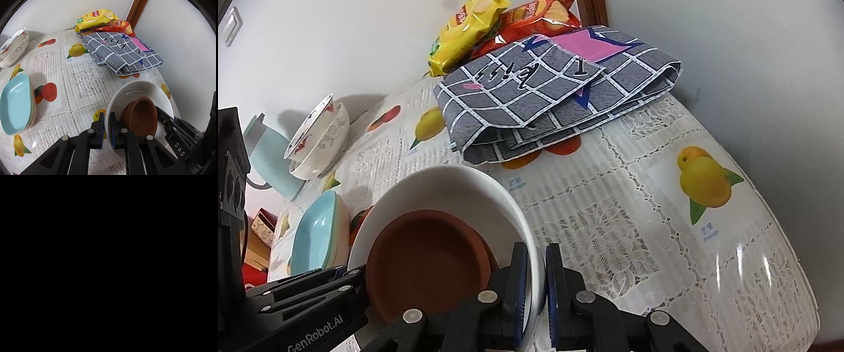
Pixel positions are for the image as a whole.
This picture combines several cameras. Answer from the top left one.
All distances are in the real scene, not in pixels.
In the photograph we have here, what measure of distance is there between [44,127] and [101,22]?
1.292 feet

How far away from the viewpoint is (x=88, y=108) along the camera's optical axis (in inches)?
6.81

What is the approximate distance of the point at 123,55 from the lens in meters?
0.229

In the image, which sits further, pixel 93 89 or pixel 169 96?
pixel 169 96

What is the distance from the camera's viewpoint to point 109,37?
0.776ft

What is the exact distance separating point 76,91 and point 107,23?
0.332 metres

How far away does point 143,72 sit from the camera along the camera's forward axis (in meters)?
0.261

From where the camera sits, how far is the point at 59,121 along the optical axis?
0.477ft

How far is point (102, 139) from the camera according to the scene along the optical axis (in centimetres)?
7.0

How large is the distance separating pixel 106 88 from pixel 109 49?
10.3 centimetres

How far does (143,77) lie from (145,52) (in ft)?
0.351

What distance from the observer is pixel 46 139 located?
120 millimetres

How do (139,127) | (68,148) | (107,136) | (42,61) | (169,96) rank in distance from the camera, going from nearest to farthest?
(68,148)
(107,136)
(139,127)
(42,61)
(169,96)

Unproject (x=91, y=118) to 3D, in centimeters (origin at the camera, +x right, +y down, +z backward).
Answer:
(-3.2, 5.3, -16.6)

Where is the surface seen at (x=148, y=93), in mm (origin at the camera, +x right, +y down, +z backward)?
(73, 0, -132)

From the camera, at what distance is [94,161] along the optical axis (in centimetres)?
12.6

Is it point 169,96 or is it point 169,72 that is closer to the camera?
point 169,96
